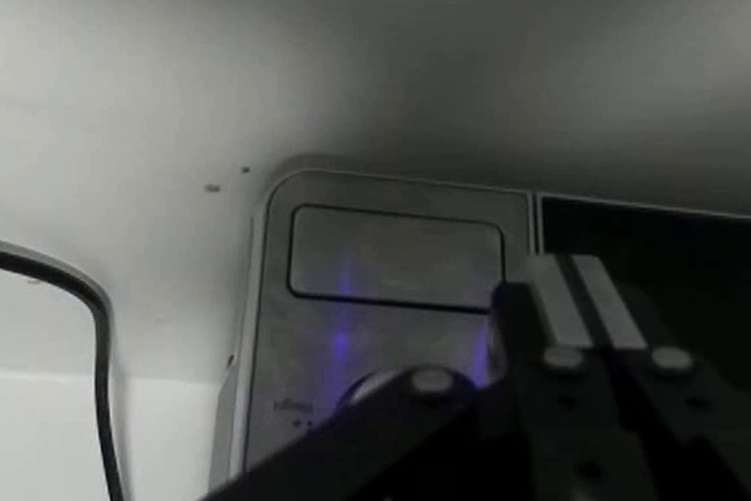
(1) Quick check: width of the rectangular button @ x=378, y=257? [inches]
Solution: about 1 inch
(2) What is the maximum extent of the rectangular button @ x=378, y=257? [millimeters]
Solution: about 59 millimeters
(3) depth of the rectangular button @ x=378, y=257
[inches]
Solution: about 10 inches
